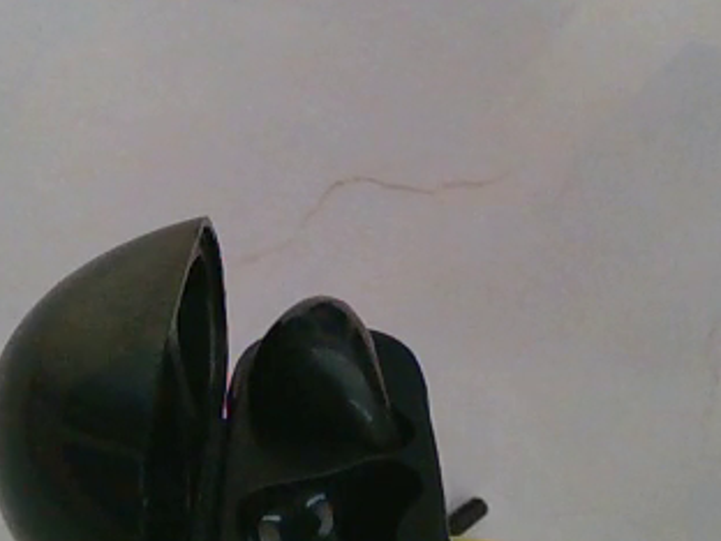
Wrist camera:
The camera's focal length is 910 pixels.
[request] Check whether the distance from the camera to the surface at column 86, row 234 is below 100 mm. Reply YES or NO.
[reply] NO.
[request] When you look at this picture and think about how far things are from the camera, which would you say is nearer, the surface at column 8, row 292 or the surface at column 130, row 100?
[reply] surface at column 8, row 292
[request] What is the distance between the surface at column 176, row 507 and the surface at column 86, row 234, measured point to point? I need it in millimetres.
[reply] 180
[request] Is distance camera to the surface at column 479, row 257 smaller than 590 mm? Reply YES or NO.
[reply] YES.
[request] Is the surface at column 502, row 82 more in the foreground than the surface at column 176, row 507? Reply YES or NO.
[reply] NO.
